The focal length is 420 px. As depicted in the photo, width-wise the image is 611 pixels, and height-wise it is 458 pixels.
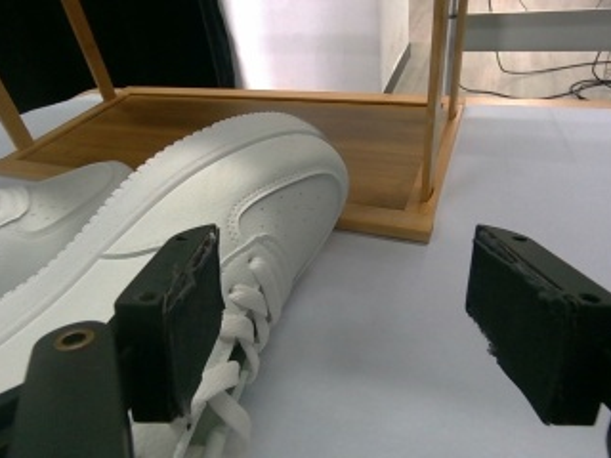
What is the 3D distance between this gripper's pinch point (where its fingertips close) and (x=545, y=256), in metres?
0.048

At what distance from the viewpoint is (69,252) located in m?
0.177

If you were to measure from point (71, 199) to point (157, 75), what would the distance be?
1.730m

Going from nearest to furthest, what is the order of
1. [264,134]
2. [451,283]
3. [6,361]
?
1. [6,361]
2. [264,134]
3. [451,283]

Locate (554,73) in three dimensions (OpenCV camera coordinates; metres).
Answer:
(1.230, -0.769, 2.023)

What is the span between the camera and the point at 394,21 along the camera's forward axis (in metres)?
2.051

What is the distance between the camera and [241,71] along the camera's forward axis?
2.127 metres

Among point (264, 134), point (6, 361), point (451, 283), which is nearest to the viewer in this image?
point (6, 361)

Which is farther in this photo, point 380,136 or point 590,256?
point 380,136

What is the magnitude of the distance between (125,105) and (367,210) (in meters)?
0.403

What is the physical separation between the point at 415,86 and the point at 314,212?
2.096m

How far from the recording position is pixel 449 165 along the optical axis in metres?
0.353

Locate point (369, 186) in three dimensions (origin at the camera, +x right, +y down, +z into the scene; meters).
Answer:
(0.052, -0.035, 0.337)

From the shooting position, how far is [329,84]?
2.041 m

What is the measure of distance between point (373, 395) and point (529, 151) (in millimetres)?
265

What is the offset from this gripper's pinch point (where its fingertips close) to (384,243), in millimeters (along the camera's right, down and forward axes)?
(45, 4, 176)

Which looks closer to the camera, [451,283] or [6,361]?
[6,361]

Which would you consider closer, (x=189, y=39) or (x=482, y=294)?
(x=482, y=294)

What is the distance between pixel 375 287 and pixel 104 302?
0.159m

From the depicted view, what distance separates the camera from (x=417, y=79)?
86.11 inches

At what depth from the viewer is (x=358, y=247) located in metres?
0.290

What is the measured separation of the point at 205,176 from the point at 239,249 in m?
0.038

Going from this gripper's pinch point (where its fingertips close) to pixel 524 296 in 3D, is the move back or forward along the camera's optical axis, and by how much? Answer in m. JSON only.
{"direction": "back", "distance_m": 0.033}

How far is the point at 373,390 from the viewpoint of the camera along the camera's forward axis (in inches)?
8.17

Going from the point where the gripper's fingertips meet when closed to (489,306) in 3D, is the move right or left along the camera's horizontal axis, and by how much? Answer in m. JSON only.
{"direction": "right", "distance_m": 0.031}

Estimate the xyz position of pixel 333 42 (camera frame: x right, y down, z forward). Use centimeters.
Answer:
(12.8, -85.6, 190.0)

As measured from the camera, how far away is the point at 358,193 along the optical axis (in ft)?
1.082
